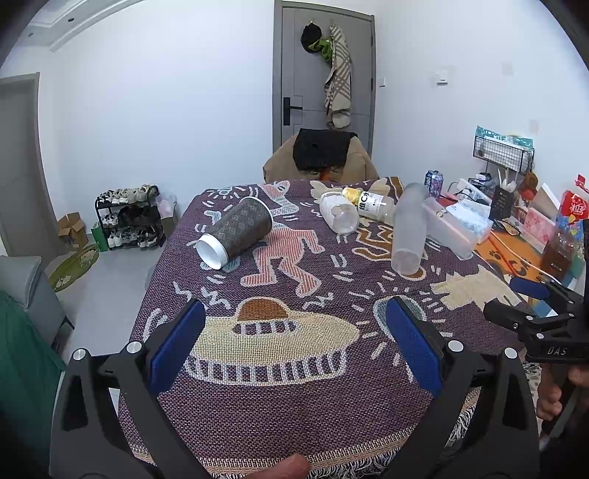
Q: Locate the dark patterned paper cup and estimate the distance from the camera (cm).
A: (236, 237), 37 cm
Q: From where this photo was taken, how far away is the surface at (367, 72)? [cm] Round it.
A: 152 cm
Q: Can you see a chair? (yes/no)
A: Yes
Q: Say the depth of the surface at (204, 168). [cm] Round it.
A: 172 cm
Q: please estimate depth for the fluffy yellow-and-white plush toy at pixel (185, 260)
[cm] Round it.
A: No fluffy yellow-and-white plush toy in view
